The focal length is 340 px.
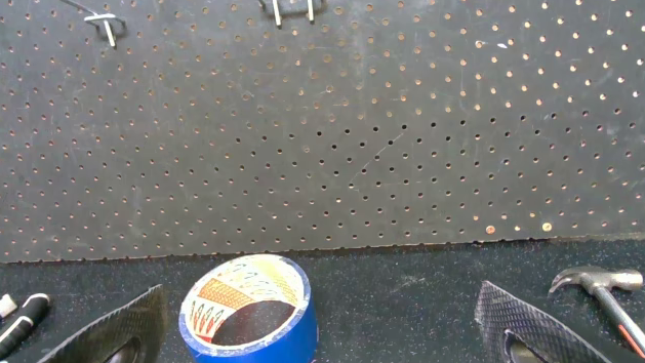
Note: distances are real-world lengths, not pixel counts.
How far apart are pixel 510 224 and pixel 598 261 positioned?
7.5 cm

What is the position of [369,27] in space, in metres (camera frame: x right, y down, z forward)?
(0.040, -0.130, 0.284)

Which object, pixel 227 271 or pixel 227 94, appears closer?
pixel 227 271

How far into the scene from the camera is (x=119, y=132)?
327 millimetres

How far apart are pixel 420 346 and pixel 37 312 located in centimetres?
33.9

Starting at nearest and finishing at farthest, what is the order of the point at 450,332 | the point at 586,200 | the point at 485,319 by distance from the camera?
the point at 485,319, the point at 450,332, the point at 586,200

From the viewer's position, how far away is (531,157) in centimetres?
29.8

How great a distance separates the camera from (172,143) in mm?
325

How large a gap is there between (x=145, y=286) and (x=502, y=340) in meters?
0.333

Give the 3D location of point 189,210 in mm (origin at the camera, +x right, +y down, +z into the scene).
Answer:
(-136, 30, 342)

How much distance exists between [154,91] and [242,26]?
4.08 inches

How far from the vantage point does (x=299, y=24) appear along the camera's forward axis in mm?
287

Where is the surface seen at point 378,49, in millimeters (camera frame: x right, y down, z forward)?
(48, -113, 288)

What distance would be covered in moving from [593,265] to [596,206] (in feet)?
0.177

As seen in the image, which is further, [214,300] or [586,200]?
[586,200]

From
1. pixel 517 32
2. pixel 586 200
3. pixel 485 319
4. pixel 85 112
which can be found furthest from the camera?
pixel 85 112

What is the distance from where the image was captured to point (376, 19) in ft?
0.925

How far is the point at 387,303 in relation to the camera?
0.276 m

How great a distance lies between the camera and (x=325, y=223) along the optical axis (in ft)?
1.086

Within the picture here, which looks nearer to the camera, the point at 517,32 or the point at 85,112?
the point at 517,32

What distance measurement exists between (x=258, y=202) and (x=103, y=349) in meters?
0.264

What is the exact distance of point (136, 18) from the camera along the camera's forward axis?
11.68 inches

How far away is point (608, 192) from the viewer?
29.9 centimetres
